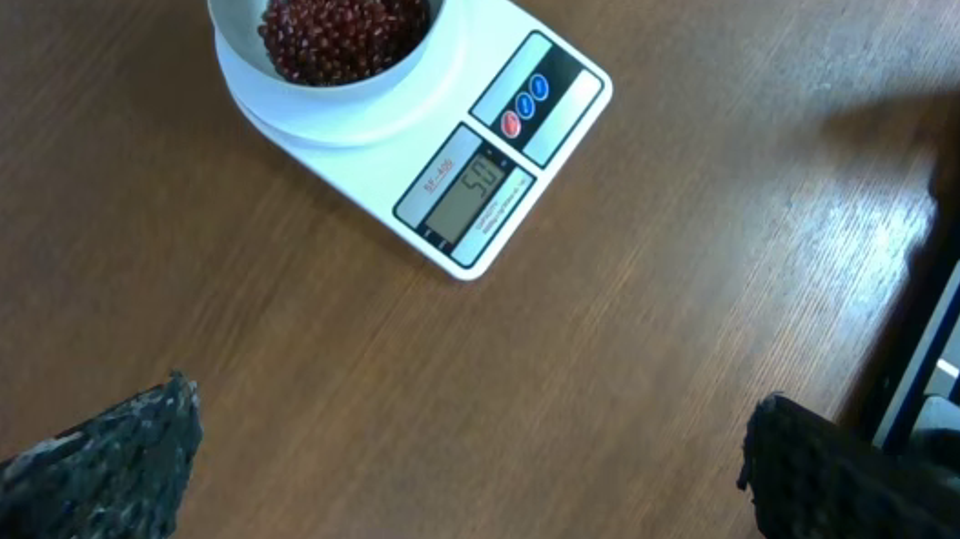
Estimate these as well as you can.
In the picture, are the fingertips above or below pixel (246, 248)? Below.
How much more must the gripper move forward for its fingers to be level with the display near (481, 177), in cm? 24.7 cm.
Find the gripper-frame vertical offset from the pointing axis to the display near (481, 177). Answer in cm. Down by 5.9 cm.
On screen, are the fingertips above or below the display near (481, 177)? Below.
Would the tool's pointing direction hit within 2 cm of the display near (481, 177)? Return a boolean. false
